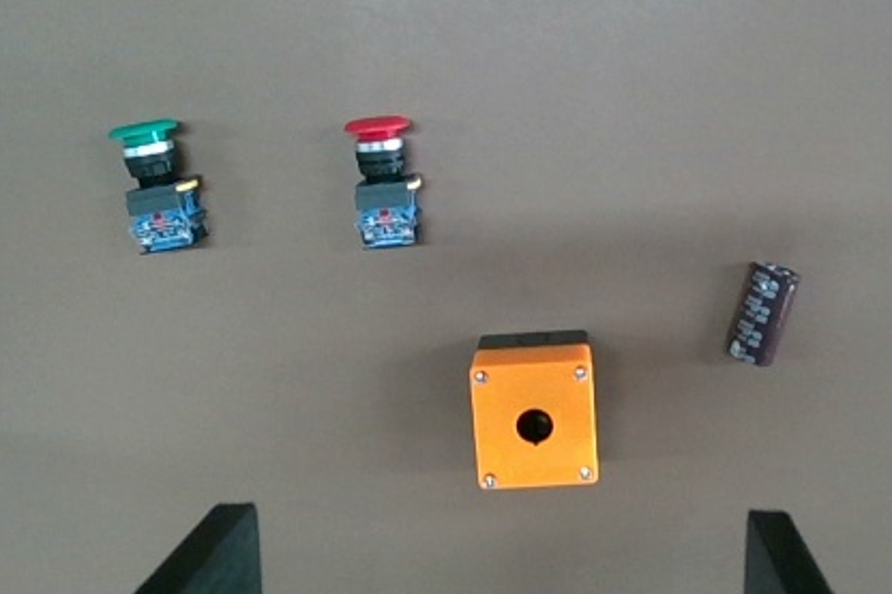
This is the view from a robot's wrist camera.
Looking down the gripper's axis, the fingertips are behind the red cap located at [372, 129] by 34.1 cm.
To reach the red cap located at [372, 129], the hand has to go left.
